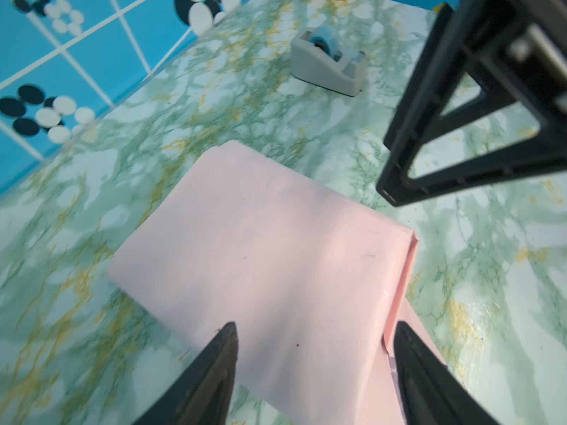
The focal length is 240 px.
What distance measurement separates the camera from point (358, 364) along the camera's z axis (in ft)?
0.481

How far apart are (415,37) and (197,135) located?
0.417 meters

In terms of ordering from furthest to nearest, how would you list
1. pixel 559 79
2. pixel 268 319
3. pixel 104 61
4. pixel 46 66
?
pixel 104 61, pixel 46 66, pixel 268 319, pixel 559 79

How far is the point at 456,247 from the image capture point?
0.240 meters

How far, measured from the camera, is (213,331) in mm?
170

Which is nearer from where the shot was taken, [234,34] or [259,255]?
[259,255]

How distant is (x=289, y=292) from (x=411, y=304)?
0.447ft

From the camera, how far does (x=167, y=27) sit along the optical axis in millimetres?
432

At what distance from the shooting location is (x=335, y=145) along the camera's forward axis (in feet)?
1.035

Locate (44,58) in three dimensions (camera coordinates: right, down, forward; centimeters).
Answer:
(-31.0, -19.0, 34.2)

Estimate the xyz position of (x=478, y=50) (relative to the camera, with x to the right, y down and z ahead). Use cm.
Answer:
(6.1, -4.8, 6.6)

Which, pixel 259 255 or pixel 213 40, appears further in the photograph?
pixel 213 40

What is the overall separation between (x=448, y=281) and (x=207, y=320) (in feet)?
0.740

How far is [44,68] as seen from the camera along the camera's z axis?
1.137ft

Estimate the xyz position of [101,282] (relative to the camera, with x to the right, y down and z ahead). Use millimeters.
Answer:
(-184, 66, 274)

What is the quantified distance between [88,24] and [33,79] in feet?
0.330

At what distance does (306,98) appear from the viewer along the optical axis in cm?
36.0

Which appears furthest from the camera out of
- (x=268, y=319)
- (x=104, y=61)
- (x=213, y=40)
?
(x=213, y=40)

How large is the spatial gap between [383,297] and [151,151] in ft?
1.110

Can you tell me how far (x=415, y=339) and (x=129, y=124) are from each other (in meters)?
0.436

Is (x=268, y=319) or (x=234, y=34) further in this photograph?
(x=234, y=34)

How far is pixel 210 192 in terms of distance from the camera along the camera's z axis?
21.1 cm

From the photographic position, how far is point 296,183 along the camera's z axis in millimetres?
203
